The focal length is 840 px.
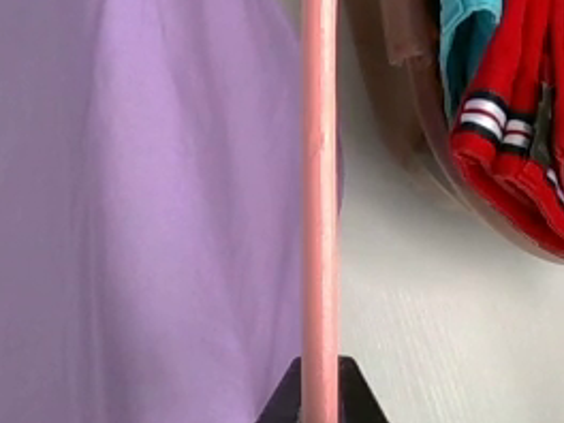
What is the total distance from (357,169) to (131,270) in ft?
0.892

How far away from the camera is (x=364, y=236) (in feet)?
1.539

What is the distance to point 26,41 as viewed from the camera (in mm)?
249

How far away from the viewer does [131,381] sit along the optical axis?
21.6 cm

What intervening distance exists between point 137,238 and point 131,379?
0.037 metres

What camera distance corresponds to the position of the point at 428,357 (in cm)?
47.1

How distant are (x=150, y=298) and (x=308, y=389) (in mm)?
107

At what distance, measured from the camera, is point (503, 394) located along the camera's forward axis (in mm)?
488

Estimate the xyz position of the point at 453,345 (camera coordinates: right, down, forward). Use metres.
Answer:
(0.101, 0.078, 0.480)

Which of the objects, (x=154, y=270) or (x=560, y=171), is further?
(x=560, y=171)

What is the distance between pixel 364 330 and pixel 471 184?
0.128 metres

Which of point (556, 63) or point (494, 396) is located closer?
point (556, 63)

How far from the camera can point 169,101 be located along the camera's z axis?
239mm

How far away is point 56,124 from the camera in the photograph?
23.7 centimetres

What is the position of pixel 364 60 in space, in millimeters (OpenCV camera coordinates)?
(48, -86, 485)

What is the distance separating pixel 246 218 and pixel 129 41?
0.068 metres

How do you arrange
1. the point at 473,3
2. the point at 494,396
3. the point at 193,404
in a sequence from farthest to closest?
the point at 494,396 → the point at 473,3 → the point at 193,404

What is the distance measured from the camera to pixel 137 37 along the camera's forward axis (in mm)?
236

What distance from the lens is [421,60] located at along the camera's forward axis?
370 millimetres

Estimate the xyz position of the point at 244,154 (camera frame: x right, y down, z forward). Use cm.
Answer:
(-1.2, -1.8, 27.5)

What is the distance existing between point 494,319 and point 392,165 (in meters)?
0.113

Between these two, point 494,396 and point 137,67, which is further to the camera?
point 494,396

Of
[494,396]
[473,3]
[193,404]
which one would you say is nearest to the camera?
[193,404]
